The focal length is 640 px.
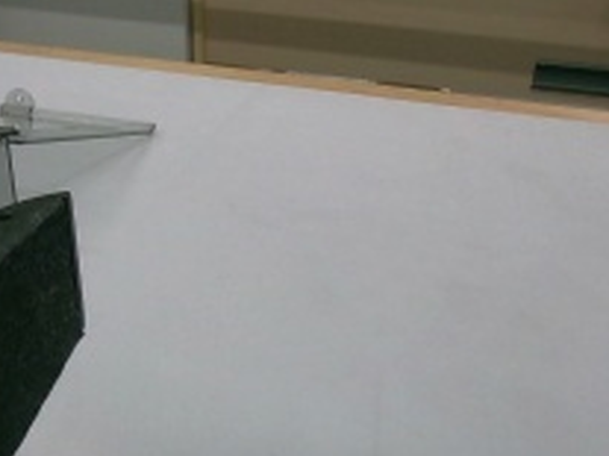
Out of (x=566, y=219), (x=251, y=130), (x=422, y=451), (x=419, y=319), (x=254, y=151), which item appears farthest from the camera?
(x=251, y=130)

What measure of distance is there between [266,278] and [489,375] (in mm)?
84

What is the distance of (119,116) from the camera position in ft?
1.226

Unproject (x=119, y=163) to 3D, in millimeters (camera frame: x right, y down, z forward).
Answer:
(-92, -32, 315)

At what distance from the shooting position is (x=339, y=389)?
187 mm

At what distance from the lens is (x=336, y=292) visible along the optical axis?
0.230 m

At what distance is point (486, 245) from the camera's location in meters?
0.263

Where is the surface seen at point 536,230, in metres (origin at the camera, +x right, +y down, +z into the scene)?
(0.099, 0.001, 0.274)

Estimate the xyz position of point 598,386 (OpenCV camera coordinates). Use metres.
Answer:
(0.086, 0.046, 0.193)

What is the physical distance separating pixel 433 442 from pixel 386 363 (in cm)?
3.1

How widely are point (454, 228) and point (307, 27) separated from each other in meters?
1.208

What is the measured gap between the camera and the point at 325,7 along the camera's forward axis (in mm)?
1367

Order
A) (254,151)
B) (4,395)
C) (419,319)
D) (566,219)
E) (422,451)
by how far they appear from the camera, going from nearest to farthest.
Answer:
(4,395), (422,451), (419,319), (566,219), (254,151)

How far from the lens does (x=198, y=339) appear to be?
20.4cm

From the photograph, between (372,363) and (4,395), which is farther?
(372,363)

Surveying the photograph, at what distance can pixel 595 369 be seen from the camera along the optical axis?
19.9cm

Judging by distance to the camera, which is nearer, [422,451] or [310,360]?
[422,451]

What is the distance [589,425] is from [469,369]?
0.035 meters

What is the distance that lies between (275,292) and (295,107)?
199mm

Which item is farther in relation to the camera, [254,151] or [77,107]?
[77,107]

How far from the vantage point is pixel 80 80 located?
16.88 inches

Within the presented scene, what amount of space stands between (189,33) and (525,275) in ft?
4.446

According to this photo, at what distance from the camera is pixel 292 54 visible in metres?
1.435
